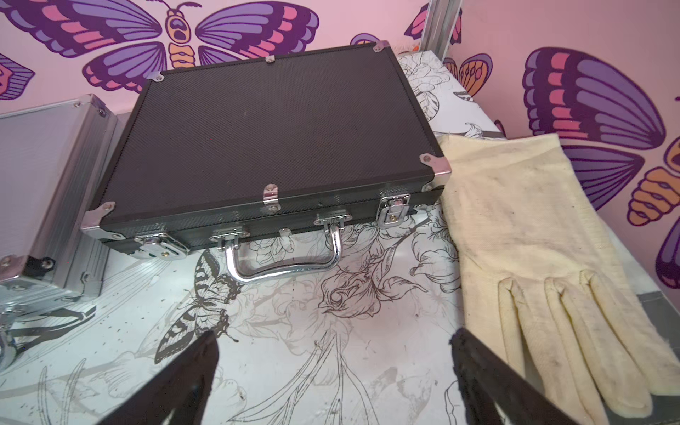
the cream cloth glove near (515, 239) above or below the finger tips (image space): above
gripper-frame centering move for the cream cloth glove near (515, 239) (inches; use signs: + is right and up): (+6.1, -1.0)
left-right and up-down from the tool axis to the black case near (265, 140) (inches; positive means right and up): (-2.6, +1.6)
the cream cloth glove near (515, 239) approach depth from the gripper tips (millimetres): 110
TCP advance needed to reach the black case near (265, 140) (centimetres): 16.2
